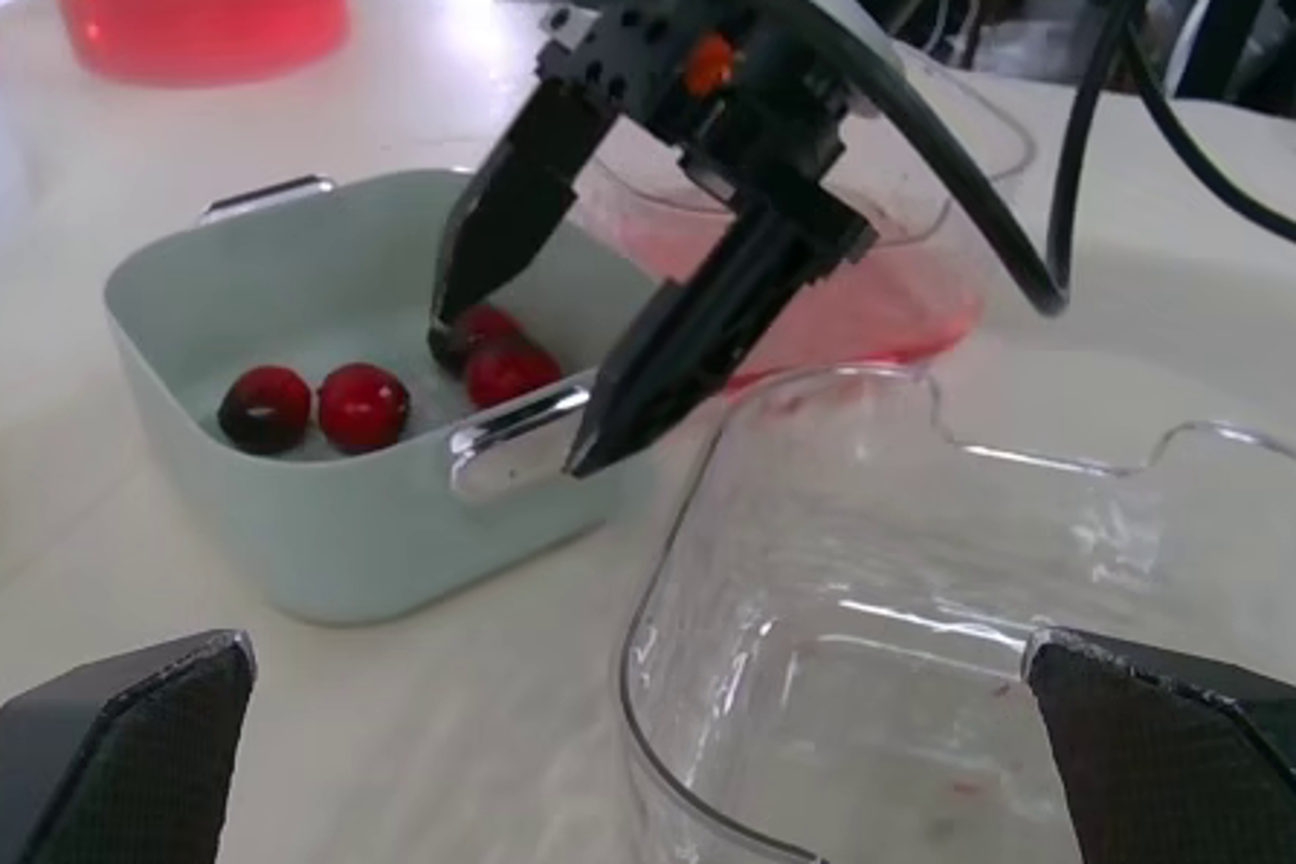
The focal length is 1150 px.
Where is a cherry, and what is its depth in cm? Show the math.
Location: (262, 416)
Endpoints: (218, 410), (311, 410)
Apparent span = 311 - 218 = 93 px
Actual span ≈ 3.0 cm
Depth = focal length · actual span / apparent span = 1150 · 3.0 / 93 = 37.1 cm
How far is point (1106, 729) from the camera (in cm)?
8.7
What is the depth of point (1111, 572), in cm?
32.7
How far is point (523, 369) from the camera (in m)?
0.37
